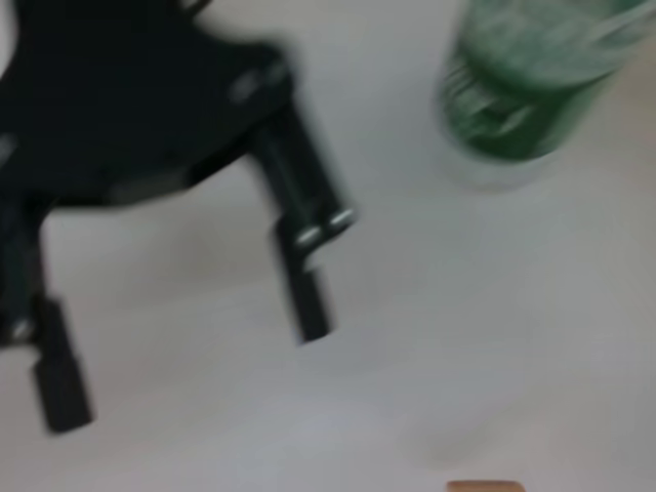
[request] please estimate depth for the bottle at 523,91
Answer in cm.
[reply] 20.4 cm
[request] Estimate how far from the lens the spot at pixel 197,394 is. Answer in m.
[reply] 0.255 m
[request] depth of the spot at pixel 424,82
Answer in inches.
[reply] 11.8 in
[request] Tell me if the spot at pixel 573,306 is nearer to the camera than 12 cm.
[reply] No
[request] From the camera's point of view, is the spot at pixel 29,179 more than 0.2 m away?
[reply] No
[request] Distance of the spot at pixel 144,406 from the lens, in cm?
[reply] 25.4 cm
